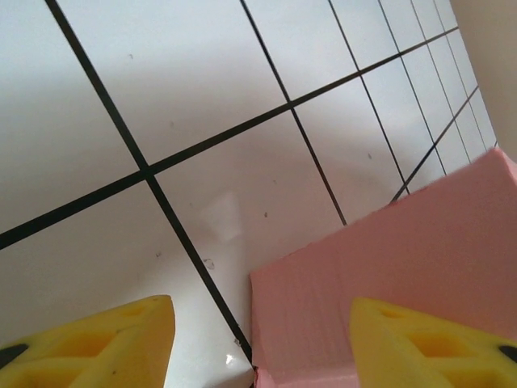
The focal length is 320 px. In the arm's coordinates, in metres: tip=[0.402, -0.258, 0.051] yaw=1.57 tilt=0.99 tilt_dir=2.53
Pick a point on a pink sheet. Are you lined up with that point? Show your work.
Pink sheet: at (435, 254)
Where the gripper would land if it went straight down: (191, 307)
Gap right in the image ≈ 0.024 m
Gap up in the image ≈ 0.015 m
Image right, in the arm's axes = (cos(yaw), sin(yaw)) = (cos(1.57), sin(1.57)) = (0.001, 1.000)
Image up, in the arm's axes = (-sin(yaw), cos(yaw)) = (-1.000, 0.001)
Move = gap right * image right + gap up * image up = 0.024 * (0.001, 1.000) + 0.015 * (-1.000, 0.001) = (-0.015, 0.024) m
Goal = tip + move = (0.402, -0.258) + (-0.015, 0.024) = (0.387, -0.234) m
Length of the move = sqrt((-0.015)^2 + 0.024^2) = 0.028 m
Lined up (within 0.02 m)? 0.028 >= 0.02, so no
